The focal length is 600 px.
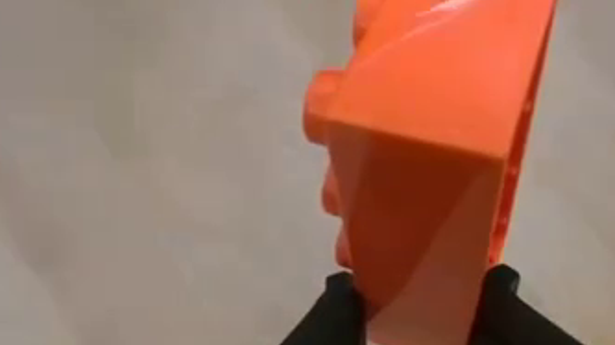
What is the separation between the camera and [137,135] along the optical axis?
255 mm

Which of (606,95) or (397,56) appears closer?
(397,56)

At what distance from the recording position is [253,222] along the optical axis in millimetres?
241

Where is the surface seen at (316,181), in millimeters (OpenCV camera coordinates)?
(4, 4, 244)

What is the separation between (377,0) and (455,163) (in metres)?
0.03

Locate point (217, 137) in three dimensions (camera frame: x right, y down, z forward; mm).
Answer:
(-37, -14, 252)

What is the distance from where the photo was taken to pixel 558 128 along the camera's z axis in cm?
24.5

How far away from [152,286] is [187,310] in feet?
0.06

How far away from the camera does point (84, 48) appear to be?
0.27m

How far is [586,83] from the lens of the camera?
250mm

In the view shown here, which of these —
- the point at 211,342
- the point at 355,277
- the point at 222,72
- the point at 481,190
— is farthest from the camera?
the point at 222,72

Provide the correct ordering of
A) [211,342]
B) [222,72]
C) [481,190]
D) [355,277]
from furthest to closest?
[222,72] > [211,342] > [355,277] > [481,190]

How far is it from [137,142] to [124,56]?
4.0 cm

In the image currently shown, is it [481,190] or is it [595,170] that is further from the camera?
[595,170]

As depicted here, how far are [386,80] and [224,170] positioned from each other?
18.4 cm

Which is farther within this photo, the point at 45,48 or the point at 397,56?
the point at 45,48

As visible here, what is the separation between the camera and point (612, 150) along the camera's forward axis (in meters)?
0.24

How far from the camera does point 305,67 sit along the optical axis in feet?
0.85

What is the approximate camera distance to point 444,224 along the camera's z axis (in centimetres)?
7.3

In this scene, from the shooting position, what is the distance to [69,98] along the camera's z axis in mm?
261

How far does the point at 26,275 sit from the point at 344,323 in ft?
0.64

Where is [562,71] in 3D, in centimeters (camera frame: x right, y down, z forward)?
(10.9, -4.3, 25.2)

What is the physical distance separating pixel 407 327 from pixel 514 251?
0.499 ft
